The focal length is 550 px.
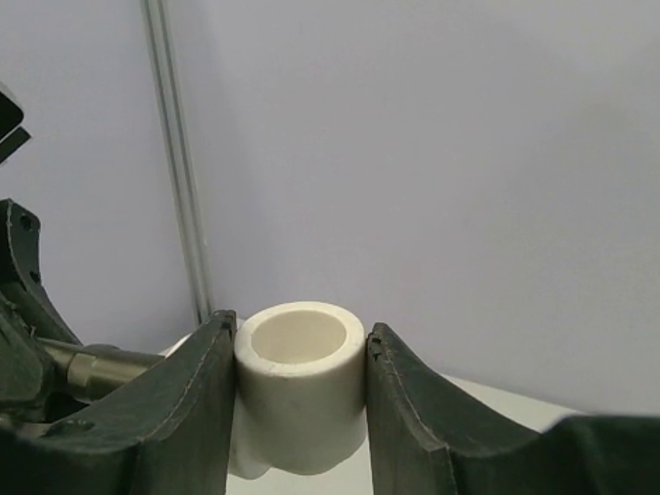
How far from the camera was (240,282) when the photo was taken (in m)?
0.97

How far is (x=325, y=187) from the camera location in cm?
79.7

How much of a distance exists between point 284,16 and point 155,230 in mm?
412

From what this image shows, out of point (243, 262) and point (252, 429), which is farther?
point (243, 262)

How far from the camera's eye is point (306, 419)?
0.13 meters

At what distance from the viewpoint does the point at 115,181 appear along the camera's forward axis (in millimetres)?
853

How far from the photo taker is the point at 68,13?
0.76 meters

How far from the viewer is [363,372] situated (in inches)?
5.31

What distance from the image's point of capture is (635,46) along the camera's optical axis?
537mm

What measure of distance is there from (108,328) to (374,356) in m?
0.84

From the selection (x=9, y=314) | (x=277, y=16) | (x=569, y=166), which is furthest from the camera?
(x=277, y=16)

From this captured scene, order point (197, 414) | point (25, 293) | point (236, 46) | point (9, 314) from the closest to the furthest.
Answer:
point (197, 414), point (9, 314), point (25, 293), point (236, 46)

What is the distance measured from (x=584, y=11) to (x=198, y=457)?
598mm

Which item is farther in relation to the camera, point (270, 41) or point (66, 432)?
point (270, 41)

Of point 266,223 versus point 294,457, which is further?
point 266,223

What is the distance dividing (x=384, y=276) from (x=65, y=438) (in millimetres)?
732

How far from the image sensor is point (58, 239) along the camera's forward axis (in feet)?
2.59

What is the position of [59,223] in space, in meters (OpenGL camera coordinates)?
(-0.394, 0.034, -0.785)

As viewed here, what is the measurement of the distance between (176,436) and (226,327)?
5.8 centimetres

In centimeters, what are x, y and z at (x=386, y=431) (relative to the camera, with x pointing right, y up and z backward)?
(1.1, -3.6, -10.6)

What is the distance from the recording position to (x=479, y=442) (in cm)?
6.9

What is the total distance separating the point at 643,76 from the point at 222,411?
571mm

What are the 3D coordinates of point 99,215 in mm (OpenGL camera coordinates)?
(-357, 49, -837)
